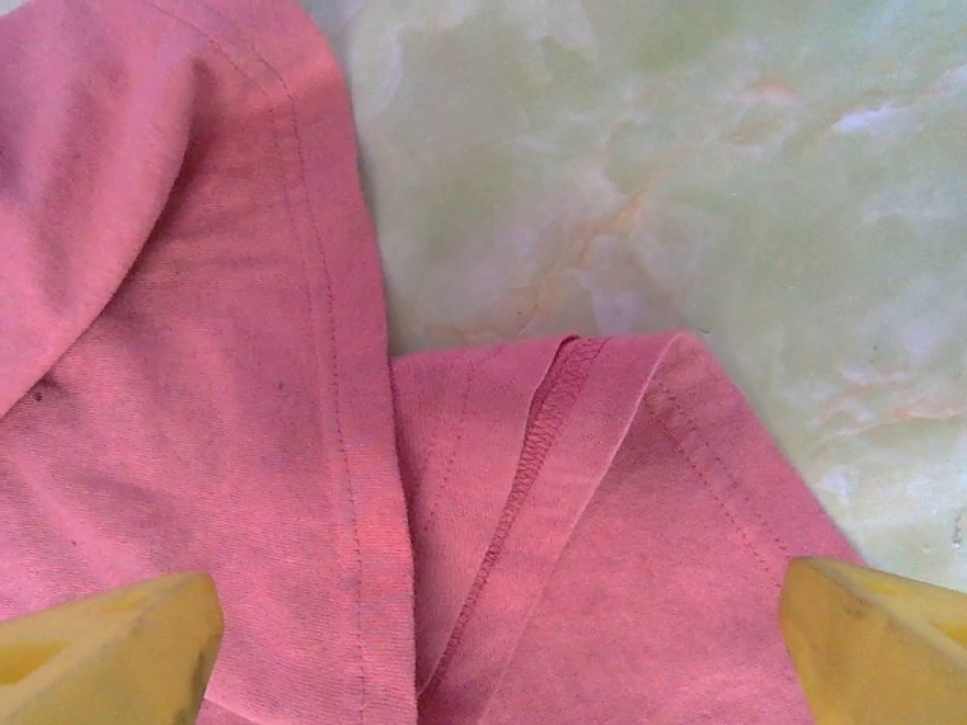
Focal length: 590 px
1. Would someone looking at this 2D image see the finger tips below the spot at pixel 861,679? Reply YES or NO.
NO
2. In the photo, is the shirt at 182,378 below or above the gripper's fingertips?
Above
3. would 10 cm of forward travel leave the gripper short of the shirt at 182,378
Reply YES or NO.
NO
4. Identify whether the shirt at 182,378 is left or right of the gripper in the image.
Left
